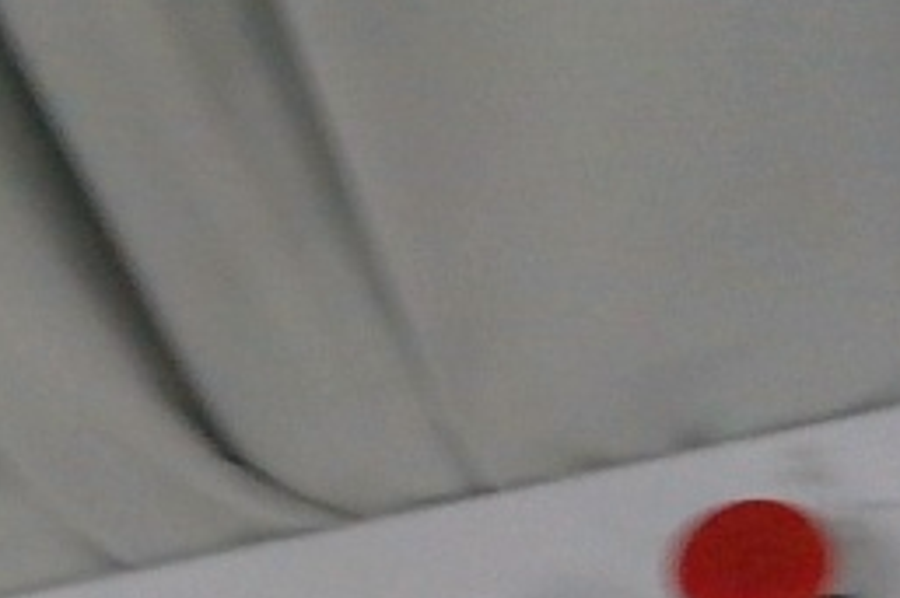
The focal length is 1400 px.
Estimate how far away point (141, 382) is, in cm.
42.2
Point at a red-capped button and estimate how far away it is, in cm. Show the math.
Pixel: (751, 557)
Edges: (676, 584), (832, 545)
Apparent span = sqrt((832 - 676)^2 + (584 - 545)^2) = 161 px
Real span ≈ 3.7 cm
Distance from the camera = focal length * real span / apparent span = 1400 * 3.7 / 161 = 32.2 cm
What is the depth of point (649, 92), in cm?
33.5
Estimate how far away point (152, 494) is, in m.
0.47
